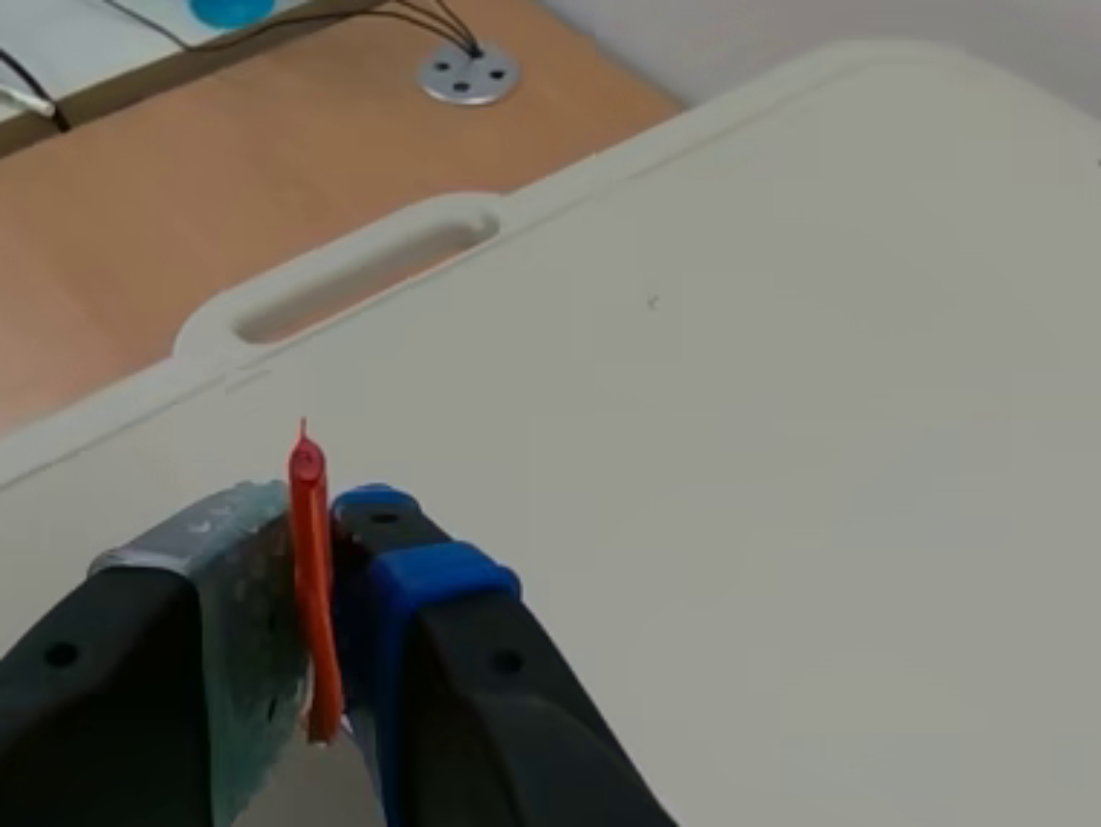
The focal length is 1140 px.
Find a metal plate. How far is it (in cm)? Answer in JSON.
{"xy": [458, 76], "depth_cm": 82.1}
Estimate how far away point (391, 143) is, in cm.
77.5
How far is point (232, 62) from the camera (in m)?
0.846
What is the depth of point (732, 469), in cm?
33.9
